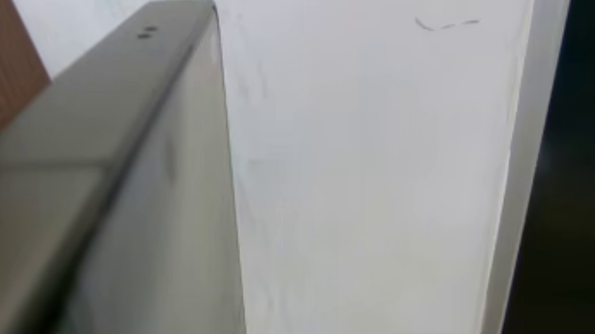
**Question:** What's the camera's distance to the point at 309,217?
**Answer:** Looks like 49.8 centimetres.

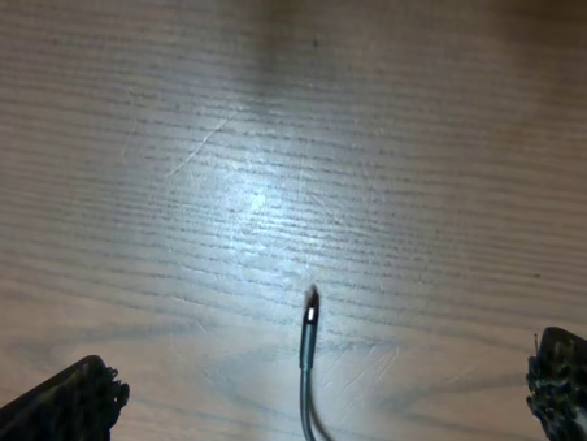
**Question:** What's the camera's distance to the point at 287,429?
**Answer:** Looks like 24.3 centimetres.

